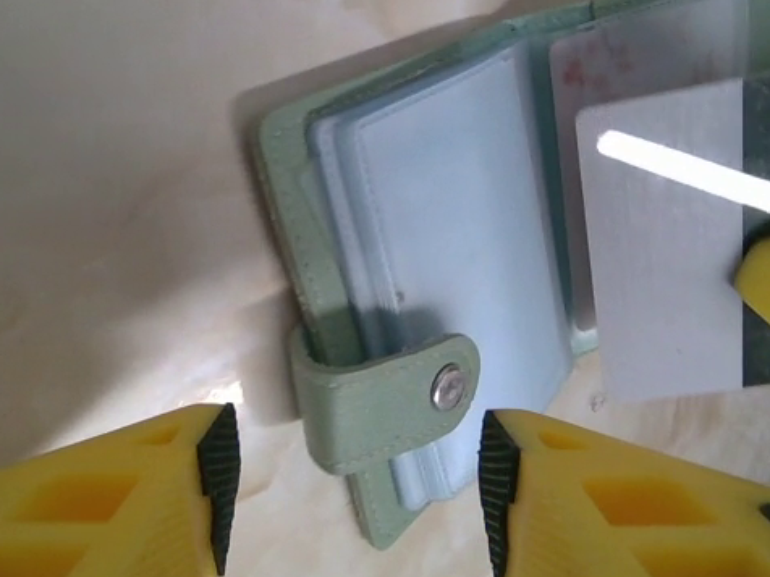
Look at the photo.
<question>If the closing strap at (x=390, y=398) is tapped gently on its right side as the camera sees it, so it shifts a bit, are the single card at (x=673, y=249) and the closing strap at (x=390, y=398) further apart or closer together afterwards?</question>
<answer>Further apart.</answer>
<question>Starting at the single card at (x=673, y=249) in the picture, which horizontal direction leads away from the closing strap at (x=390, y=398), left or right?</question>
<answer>Right.</answer>
